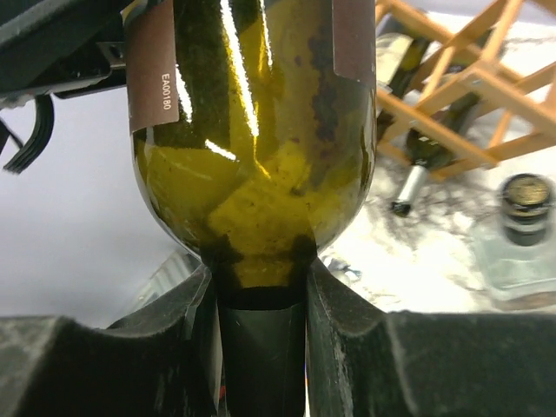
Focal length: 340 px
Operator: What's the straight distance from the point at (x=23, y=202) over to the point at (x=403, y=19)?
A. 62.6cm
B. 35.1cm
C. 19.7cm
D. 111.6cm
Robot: A
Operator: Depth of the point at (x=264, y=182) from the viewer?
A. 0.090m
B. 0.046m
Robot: A
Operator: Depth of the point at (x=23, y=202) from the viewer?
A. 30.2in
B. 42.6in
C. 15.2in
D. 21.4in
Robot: D
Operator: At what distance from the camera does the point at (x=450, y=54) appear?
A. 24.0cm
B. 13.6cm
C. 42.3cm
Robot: C
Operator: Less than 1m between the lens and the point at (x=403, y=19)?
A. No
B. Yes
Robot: B
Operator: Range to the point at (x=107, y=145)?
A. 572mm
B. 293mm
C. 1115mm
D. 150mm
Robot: A
